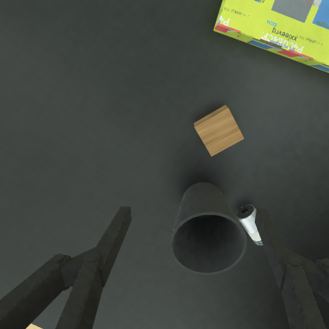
For the fingers to line up with the block at 218,130, the hand should shift 27 millimetres right.
Depth-wise, along the approach, the block at 218,130 lies in front of the fingers by 129 millimetres.
The forward distance from the fingertips along the tool axis to the battery is 125 millimetres.
Compared with the fingertips, the battery sits off to the side by 69 millimetres right.
